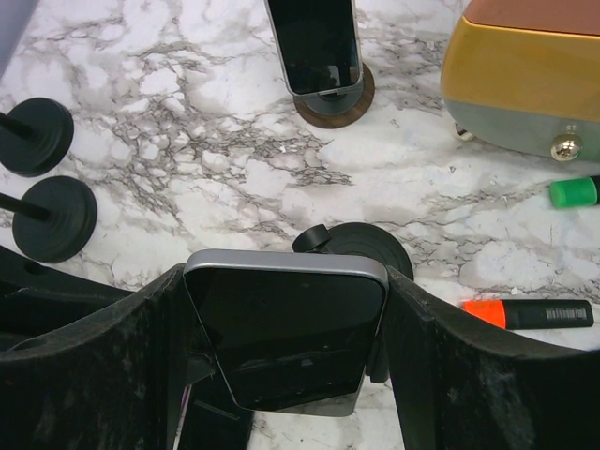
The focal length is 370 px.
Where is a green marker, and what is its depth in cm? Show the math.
Position in the image: (569, 192)
Endpoints: (574, 179), (577, 206)
Apparent size = √((577 - 574)² + (206 - 179)²) = 27 px
Physical size ≈ 2.5 cm
Depth = focal length × physical size / apparent size = 370 × 2.5 / 27 = 34.3 cm
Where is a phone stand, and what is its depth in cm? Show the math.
Position in the image: (330, 110)
Endpoints: (306, 119), (374, 84)
Apparent size = √((374 - 306)² + (119 - 84)²) = 76 px
Physical size ≈ 8.7 cm
Depth = focal length × physical size / apparent size = 370 × 8.7 / 76 = 42.4 cm
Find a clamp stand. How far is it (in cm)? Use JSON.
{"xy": [36, 130], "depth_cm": 48.6}
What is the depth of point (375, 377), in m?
0.17
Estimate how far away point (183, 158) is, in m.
0.45
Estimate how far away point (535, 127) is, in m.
0.30
